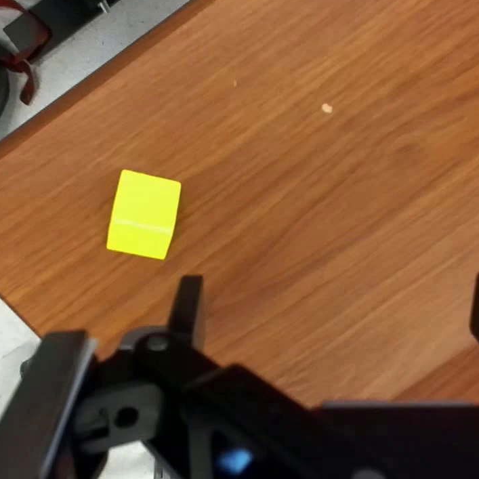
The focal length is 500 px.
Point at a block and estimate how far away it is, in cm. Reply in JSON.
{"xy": [144, 214], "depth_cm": 24.2}
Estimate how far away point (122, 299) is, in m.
0.261
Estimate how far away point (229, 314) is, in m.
0.273
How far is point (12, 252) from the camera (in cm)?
24.5
